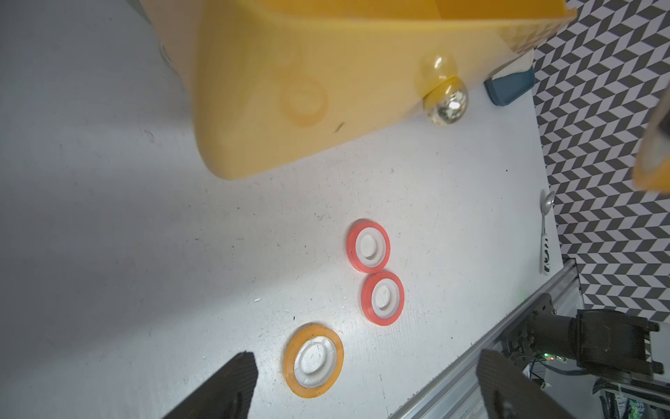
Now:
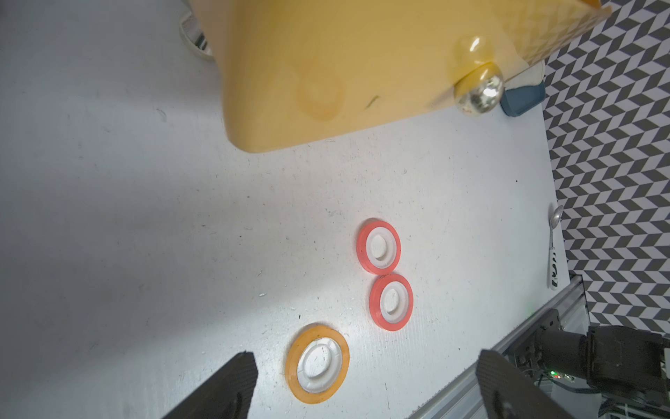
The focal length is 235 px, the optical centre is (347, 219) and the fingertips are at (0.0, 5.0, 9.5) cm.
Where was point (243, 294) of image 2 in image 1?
[239, 301]
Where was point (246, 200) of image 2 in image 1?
[236, 212]
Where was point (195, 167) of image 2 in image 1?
[185, 184]
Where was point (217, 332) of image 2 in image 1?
[216, 337]
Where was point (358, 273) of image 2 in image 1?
[349, 273]
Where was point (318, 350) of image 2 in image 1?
[314, 348]
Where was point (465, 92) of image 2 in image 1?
[433, 106]
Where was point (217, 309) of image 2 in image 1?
[214, 316]
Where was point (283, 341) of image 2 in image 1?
[280, 342]
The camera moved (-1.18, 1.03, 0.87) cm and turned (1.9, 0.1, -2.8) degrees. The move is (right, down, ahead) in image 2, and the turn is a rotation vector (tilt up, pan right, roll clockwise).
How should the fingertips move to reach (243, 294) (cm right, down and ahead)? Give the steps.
Match in image 1: (239, 301)
Lens distortion: small
With the camera's turn undone = (239, 301) rotated by (-1.9, -0.1, 2.8) degrees = (233, 304)
Disparity in x = 233 - 243 = -10 px
Pixels from centre = 233 - 347 = -114 px
Depth = (focal length × move right - pixels from centre × move ahead) / disparity = (235 × (-1.18) - (-114) × 0.87) / (-10) = (-277.3 - (-99.18)) / (-10) = -178.12 / (-10) = 17.8 cm
Right of the camera ≈ -7.9 cm
Down from the camera ≈ 5.4 cm
Offset = (right, down, depth) - fingertips = (-7.9, 5.4, 17.8) - (0.0, 5.0, 9.5) = (-7.9, 0.4, 8.3) cm
Between the fingers? no
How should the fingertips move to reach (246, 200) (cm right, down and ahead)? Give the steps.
Match in image 1: (236, 212)
Lens distortion: small
With the camera's turn undone = (236, 212) rotated by (-1.9, -0.1, 2.8) degrees = (236, 214)
Disparity in y = 214 - 200 = 14 px
Pixels from centre = 214 - 219 = -5 px
Depth = (focal length × move down - pixels from centre × move ahead) / disparity = (235 × 1.03 - (-5) × 0.87) / 14 = (242.05 - (-4.35)) / 14 = 246.4 / 14 = 17.6 cm
Right of the camera = (x - centre x) × depth / focal length = (246 - 347) × 17.6 / 235 = -7.6 cm
Down from the camera = (y - centre y) × depth / focal length = (200 - 219) × 17.6 / 235 = -1.4 cm
Offset = (right, down, depth) - fingertips = (-7.6, -1.4, 17.6) - (0.0, 5.0, 9.5) = (-7.6, -6.4, 8.1) cm
Between the fingers? no
